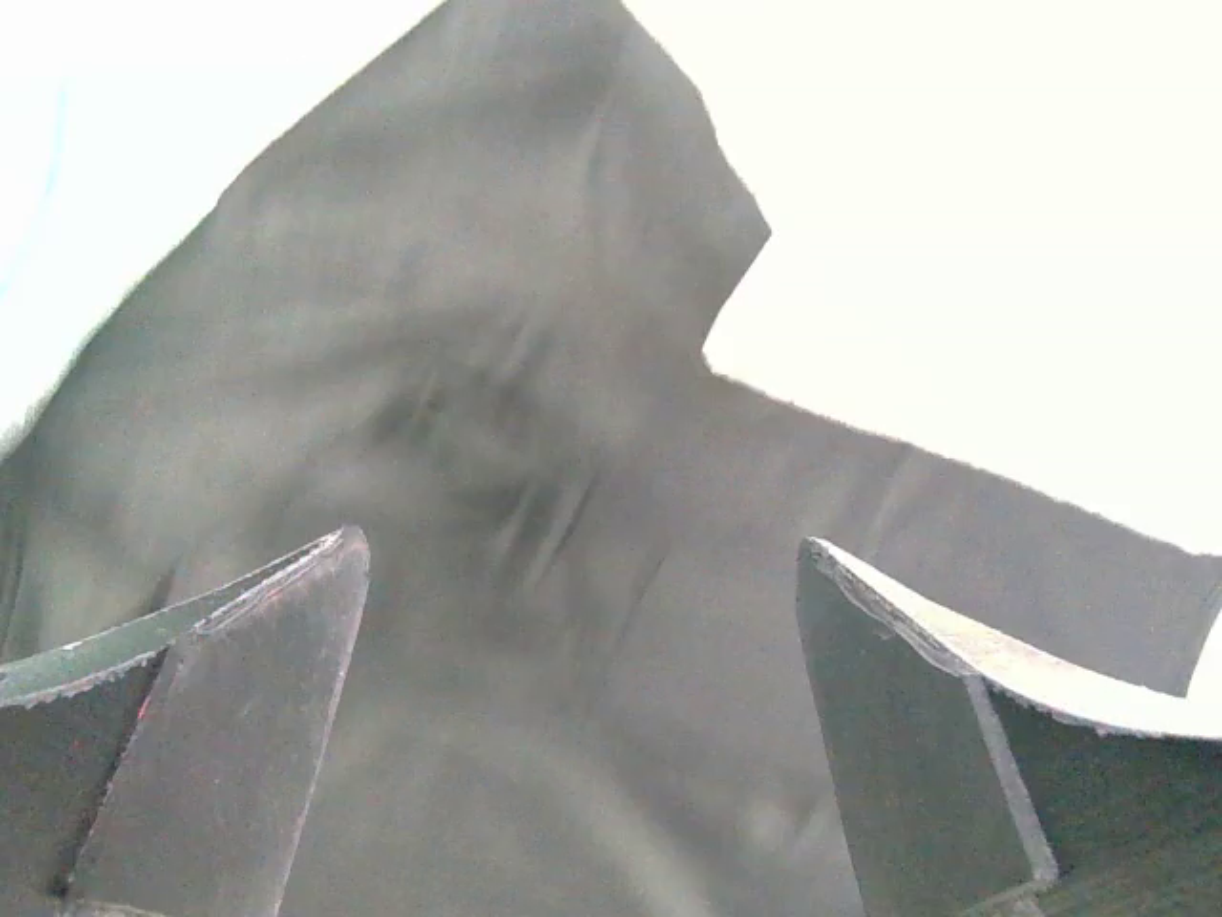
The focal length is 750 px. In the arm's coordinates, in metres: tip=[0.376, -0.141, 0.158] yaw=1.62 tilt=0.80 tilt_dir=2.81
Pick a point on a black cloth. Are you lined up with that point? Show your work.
Black cloth: at (426, 335)
Where the gripper would land, going straight down: (461, 457)
Gap right in the picture ≈ -0.011 m
Gap up in the picture ≈ 0.046 m
Picture right, in the arm's axes = (cos(yaw), sin(yaw)) = (cos(1.62), sin(1.62)) = (-0.049, 0.999)
Picture up, in the arm's axes = (-sin(yaw), cos(yaw)) = (-0.999, -0.049)
Move = gap right × picture right + gap up × picture up = -0.011 × (-0.049, 0.999) + 0.046 × (-0.999, -0.049) = (-0.045, -0.013) m
Goal = tip + move = (0.376, -0.141) + (-0.045, -0.013) = (0.331, -0.154) m
Length of the move = √((-0.045)² + (-0.013)²) = 0.047 m
Lined up (within 0.02 m)? 0.047 ≥ 0.02, so no
